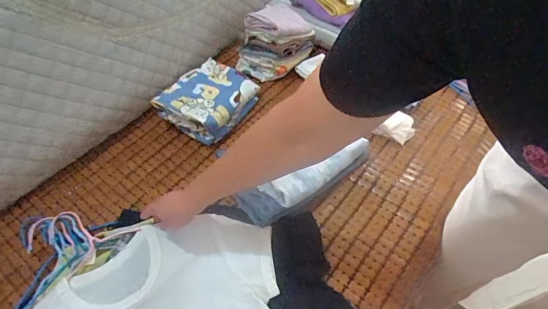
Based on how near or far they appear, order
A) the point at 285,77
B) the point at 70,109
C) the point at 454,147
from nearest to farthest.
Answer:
the point at 70,109 → the point at 454,147 → the point at 285,77

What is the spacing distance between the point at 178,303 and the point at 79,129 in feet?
1.381

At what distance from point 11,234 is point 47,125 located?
22.3 cm

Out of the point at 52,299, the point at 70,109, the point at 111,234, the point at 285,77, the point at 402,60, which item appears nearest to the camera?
the point at 402,60

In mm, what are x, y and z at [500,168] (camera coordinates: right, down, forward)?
(365, 23, 559)

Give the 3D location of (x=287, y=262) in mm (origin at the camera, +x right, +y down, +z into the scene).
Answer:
(25, 195, 627)

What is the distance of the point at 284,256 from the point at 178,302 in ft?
0.637

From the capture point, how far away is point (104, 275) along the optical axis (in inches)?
23.02

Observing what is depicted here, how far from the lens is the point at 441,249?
2.141 ft

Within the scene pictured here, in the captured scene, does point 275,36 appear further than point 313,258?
Yes

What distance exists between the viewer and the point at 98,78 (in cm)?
72.2

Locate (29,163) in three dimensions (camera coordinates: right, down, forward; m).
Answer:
(-0.481, 0.018, 0.680)

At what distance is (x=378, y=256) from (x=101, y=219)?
54.7 cm

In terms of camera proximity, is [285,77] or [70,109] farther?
[285,77]

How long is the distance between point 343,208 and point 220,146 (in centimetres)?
30.2

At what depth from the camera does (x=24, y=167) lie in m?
0.678

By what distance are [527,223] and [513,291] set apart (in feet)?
2.245

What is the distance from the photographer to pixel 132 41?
2.475ft

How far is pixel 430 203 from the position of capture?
69.4 centimetres

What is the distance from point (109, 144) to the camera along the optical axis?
802 mm

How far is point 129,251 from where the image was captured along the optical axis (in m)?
0.610

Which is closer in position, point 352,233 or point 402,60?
point 402,60

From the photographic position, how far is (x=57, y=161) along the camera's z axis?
72.6 cm
